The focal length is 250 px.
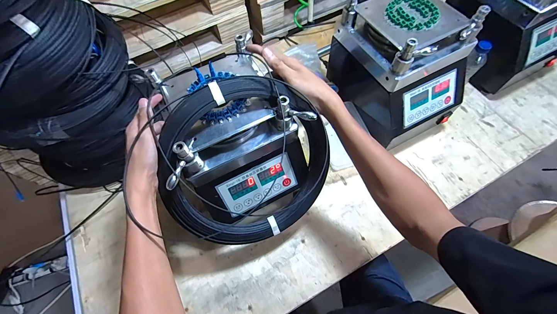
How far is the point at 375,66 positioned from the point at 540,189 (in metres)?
1.53

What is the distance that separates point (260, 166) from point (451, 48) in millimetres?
471

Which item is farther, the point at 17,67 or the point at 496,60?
the point at 496,60

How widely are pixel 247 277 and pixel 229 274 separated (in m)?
0.04

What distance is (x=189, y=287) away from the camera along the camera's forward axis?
54.7 centimetres

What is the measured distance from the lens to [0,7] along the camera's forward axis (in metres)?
0.36

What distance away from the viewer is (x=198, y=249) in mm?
582

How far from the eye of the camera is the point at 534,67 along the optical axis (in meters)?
0.77

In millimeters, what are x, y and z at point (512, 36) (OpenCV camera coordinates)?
(580, -298, 608)

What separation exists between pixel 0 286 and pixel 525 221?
8.155 ft

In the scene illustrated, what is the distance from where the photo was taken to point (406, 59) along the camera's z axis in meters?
0.46

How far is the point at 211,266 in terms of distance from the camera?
0.56 metres

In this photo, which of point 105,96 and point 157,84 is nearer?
point 157,84

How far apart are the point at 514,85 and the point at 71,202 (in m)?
1.33

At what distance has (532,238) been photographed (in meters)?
0.73

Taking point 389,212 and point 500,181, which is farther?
point 500,181

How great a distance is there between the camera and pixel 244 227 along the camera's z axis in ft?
1.60

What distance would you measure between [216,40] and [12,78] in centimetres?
67.9

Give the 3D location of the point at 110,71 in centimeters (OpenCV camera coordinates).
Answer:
(-35.8, -18.2, 52.1)

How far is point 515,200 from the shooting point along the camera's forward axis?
135.4cm

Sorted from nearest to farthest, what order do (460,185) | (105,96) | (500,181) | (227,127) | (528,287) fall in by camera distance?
(528,287), (227,127), (105,96), (460,185), (500,181)

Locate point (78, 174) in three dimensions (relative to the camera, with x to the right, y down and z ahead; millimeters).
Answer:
(-516, 45, 632)

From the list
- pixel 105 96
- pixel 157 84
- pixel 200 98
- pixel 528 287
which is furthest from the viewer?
pixel 105 96
